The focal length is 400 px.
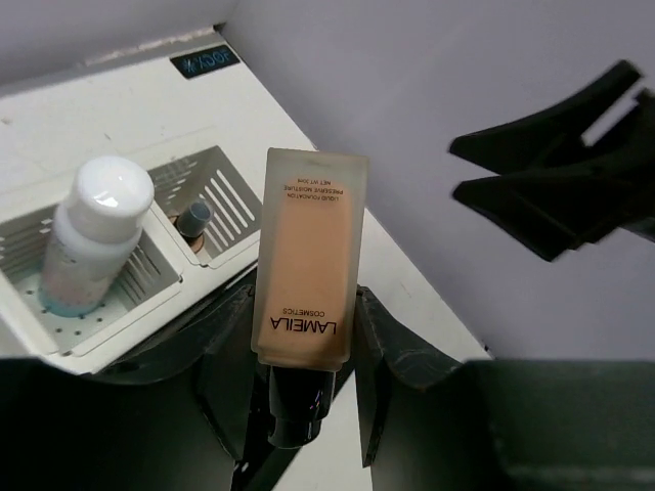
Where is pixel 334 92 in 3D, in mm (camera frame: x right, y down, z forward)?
(21, -226, 578)

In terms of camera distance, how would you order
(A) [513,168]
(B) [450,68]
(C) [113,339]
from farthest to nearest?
1. (B) [450,68]
2. (A) [513,168]
3. (C) [113,339]

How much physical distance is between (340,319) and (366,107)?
0.499 meters

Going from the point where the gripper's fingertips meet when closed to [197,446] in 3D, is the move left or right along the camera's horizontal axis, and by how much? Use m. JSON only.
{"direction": "left", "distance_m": 0.018}

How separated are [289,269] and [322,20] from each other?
514 millimetres

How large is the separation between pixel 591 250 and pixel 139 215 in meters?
0.561

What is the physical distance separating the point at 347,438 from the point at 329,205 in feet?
1.216

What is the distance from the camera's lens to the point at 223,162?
1.036 feet

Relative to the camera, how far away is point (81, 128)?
38.7 centimetres

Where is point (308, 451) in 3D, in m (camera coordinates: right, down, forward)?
(-0.011, 0.199, 0.392)

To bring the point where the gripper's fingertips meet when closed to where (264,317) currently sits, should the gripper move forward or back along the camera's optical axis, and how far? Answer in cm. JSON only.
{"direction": "back", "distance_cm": 2.7}

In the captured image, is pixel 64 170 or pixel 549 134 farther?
pixel 64 170

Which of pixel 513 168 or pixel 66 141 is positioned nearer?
pixel 513 168

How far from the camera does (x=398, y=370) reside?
72 millimetres

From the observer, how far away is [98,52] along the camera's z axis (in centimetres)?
44.9

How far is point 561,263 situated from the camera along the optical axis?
55.8 centimetres

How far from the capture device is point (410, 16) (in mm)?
480

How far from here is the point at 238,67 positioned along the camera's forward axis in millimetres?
563

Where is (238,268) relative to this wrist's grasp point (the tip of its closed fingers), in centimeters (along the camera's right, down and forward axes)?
(-5.0, -0.4, 12.7)

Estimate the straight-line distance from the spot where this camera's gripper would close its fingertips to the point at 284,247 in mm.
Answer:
33

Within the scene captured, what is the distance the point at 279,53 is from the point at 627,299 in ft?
1.965

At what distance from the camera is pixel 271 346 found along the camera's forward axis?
4.85 inches

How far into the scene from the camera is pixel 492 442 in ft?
0.115

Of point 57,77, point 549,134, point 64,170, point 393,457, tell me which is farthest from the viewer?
point 57,77

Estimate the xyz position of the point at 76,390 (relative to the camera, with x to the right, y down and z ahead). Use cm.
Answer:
(-2.6, 1.5, 4.2)

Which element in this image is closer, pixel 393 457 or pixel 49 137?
pixel 393 457

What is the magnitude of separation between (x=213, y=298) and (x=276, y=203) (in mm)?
159
